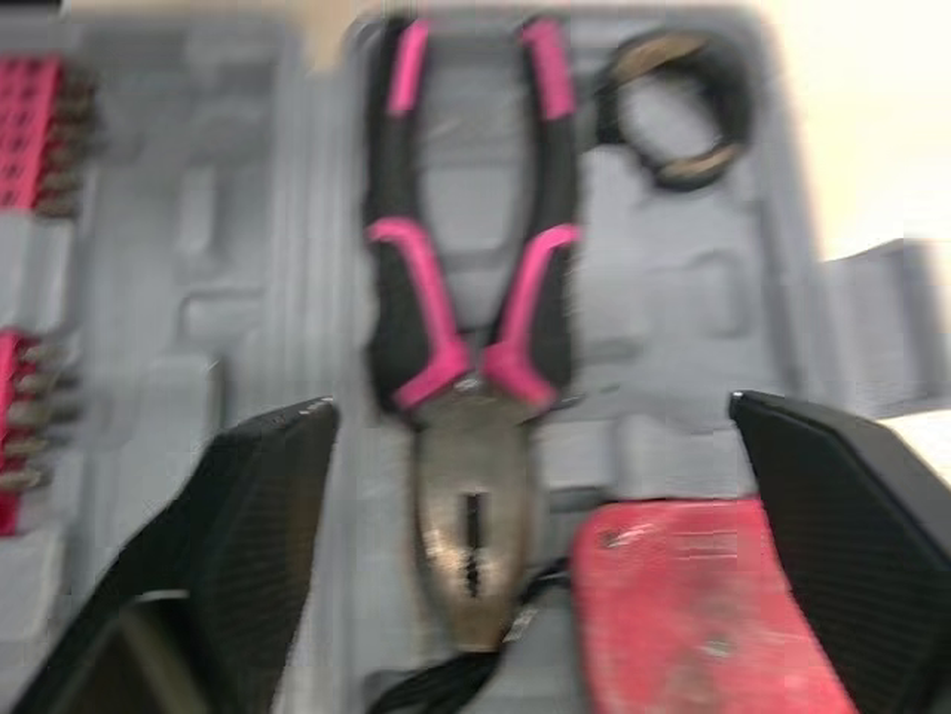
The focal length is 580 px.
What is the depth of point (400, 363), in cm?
13.2
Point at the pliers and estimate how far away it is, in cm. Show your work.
Pixel: (470, 409)
Endpoints: (373, 333), (571, 333)
Size in pixels = 571 - 373 = 198 px
True size ≈ 4.6 cm
Depth = focal length · true size / size in pixels = 580 · 4.6 / 198 = 13.5 cm
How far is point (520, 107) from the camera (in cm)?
16.9
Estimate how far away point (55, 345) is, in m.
0.143
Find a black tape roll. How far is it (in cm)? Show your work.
Pixel: (705, 58)
Endpoints: (674, 31), (674, 189)
Size in pixels = 189 - 31 = 158 px
True size ≈ 4.4 cm
Depth = focal length · true size / size in pixels = 580 · 4.4 / 158 = 16.2 cm
